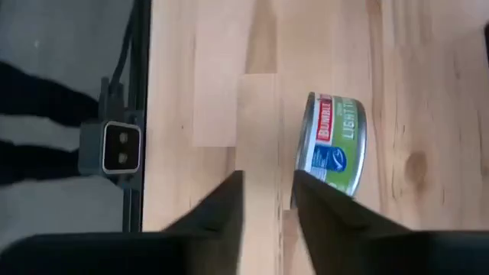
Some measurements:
1. Give the two-axis move, ignoring depth, that centers the gripper on the tin at (330, 159).
right by 3.1 centimetres, up by 0.1 centimetres
2. Robot, how far forward along the approach axis is the tin at (330, 159) from your fingertips?
1.9 centimetres
